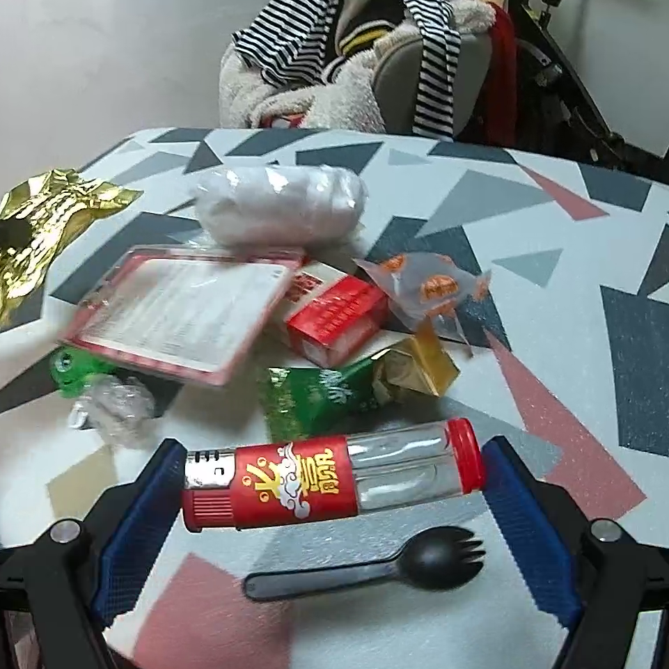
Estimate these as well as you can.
Of the green packet and the black spork, which one is farther from the camera?
Options: the black spork | the green packet
the green packet
How long is the white plastic bag at its longest point?
Options: 109 millimeters | 166 millimeters
109 millimeters
Quick one: depth of the orange snack wrapper?
Options: 131 millimeters | 229 millimeters
229 millimeters
Which is the more distant of the flat blister pack and the clothes-covered chair?
Options: the clothes-covered chair | the flat blister pack
the clothes-covered chair
camera to the red box distance pls
Options: 244 millimeters | 152 millimeters
244 millimeters
